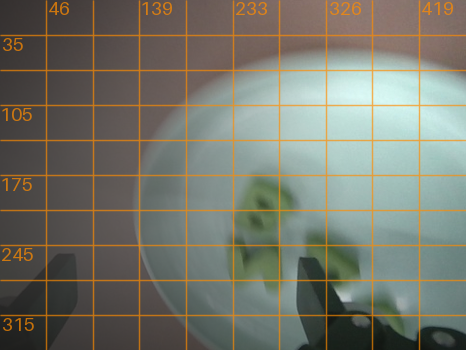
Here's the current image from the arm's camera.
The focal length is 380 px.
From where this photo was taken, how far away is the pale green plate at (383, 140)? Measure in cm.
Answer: 16.3 centimetres.
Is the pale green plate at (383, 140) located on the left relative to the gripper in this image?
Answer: No.
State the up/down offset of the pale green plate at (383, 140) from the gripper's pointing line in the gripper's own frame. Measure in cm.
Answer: 5.9 centimetres up.
